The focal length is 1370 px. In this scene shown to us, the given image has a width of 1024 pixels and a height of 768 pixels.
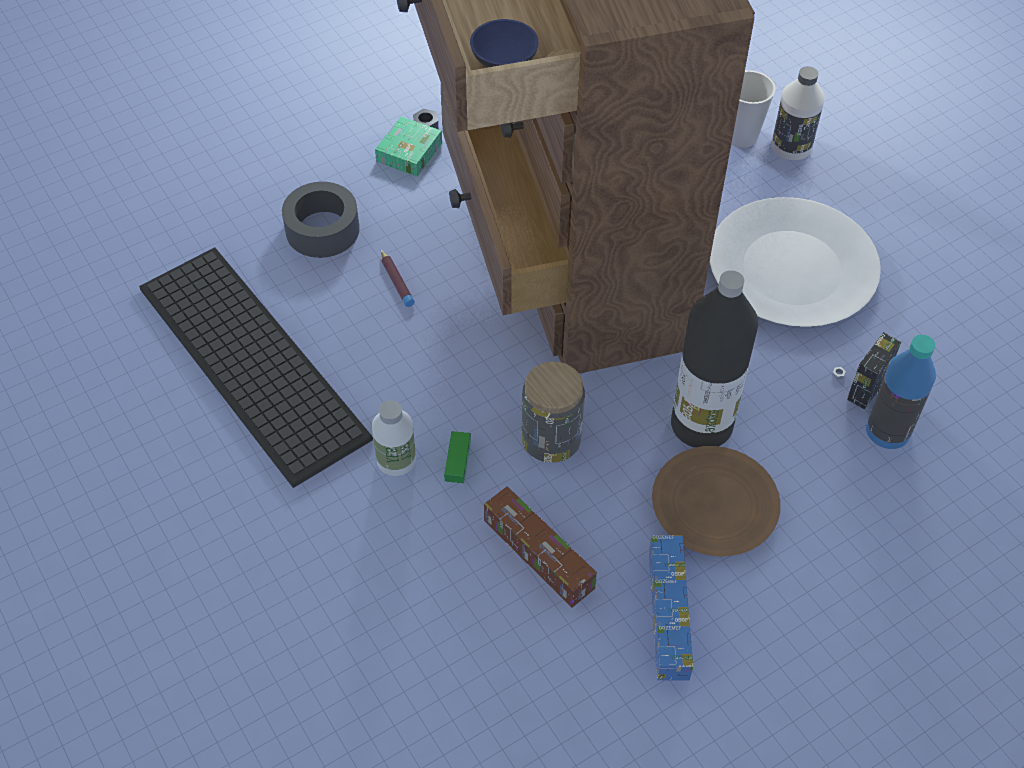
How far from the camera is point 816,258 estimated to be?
209.9cm

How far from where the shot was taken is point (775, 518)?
1.819 metres

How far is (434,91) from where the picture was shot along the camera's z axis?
7.607ft

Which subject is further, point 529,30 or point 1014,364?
point 1014,364

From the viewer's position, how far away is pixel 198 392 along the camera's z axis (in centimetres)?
195.2

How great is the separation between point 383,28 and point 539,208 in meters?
0.632

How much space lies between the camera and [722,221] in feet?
6.952

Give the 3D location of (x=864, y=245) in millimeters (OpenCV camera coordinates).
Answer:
(539, -212, 2096)

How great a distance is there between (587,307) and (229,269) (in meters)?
0.574

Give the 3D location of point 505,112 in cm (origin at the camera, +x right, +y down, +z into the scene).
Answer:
(-0.7, -31.0, 156.6)

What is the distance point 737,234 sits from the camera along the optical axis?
211.7 centimetres

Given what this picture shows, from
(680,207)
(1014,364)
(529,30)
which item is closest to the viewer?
(529,30)

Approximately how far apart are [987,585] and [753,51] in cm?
105.1

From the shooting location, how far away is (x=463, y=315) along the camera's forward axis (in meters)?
2.036

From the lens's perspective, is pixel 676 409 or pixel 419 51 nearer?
pixel 676 409

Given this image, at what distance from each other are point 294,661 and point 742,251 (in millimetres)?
920

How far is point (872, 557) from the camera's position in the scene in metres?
1.802
